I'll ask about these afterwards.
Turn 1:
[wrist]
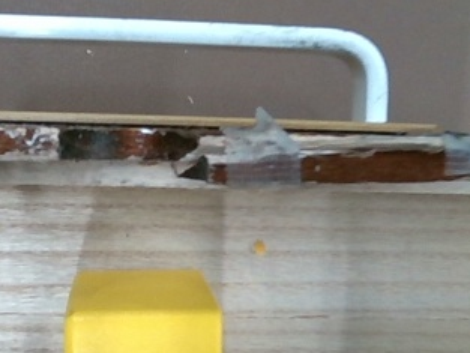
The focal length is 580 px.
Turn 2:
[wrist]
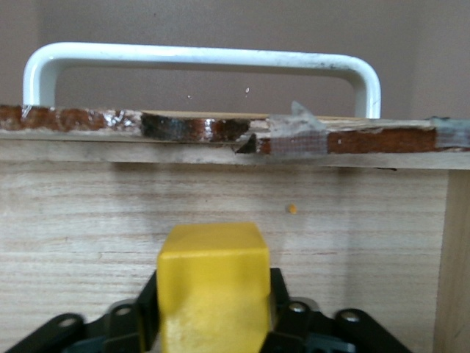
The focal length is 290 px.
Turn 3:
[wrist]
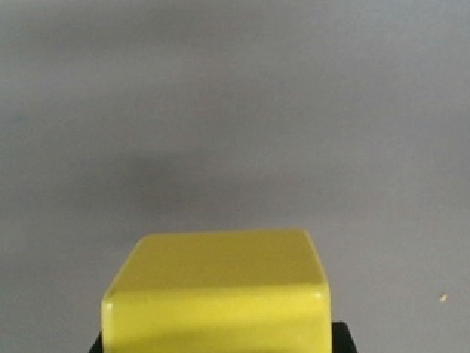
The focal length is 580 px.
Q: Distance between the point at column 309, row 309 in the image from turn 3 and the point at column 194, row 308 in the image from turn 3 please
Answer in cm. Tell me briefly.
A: Around 2.5 centimetres.
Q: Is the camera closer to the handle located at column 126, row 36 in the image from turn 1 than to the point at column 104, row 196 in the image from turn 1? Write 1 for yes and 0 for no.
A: 1
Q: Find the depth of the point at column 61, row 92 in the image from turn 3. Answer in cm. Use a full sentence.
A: The camera is 30.9 centimetres from the point at column 61, row 92 in the image from turn 3.
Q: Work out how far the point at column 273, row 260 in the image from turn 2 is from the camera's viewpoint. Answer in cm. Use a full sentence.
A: The camera is 17.3 centimetres from the point at column 273, row 260 in the image from turn 2.
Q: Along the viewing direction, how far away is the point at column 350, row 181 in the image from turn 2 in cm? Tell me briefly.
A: Depth: 16.9 centimetres.
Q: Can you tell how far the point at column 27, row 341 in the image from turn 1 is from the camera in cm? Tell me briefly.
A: It's about 21.7 centimetres away.
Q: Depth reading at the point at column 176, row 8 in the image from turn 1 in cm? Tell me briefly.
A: Approximately 31.5 centimetres.
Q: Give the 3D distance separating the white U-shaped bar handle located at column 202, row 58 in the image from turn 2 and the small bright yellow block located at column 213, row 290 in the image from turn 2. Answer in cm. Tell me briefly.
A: 10.3 centimetres or so.
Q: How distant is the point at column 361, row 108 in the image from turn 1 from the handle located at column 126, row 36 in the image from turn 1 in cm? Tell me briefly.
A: The distance is about 8.2 centimetres.
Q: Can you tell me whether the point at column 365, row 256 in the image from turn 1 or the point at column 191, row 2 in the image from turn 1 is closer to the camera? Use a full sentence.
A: The closer one is the point at column 365, row 256 in the image from turn 1.
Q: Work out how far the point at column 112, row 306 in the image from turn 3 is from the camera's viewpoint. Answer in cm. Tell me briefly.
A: Roughly 12.8 centimetres from the viewpoint.
